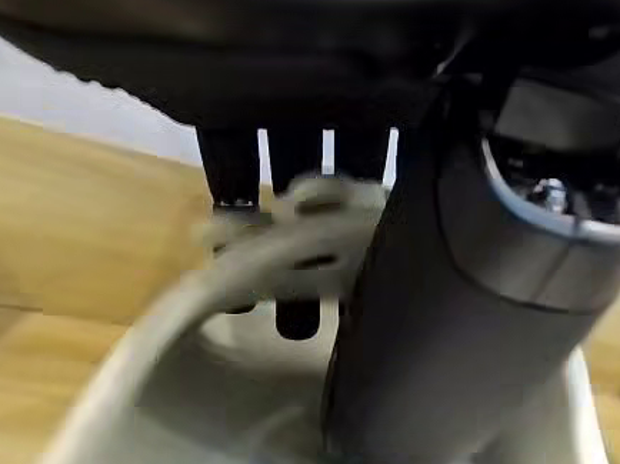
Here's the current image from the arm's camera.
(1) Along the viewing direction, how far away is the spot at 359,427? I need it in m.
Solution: The depth is 0.094 m.
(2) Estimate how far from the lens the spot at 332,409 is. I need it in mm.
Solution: I'd say 102 mm.
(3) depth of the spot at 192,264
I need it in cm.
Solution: Approximately 23.1 cm.
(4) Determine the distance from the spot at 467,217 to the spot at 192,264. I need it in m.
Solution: They're about 0.193 m apart.
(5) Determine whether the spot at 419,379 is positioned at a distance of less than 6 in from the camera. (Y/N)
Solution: Y
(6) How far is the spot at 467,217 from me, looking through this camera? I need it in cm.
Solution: It's about 5.8 cm away.
